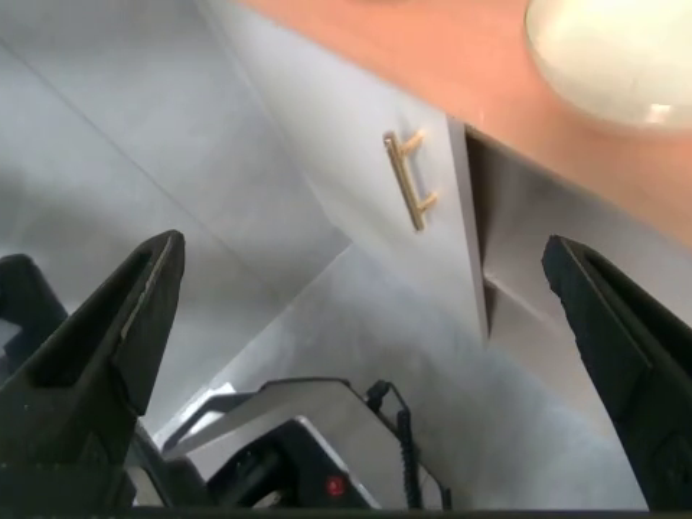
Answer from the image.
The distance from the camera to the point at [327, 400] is 92 centimeters.
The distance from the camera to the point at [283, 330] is 119 centimeters.
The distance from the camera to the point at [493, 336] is 99 centimeters.
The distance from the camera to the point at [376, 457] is 88 centimeters.
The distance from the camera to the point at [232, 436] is 93 centimeters.
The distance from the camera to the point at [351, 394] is 91 centimeters.
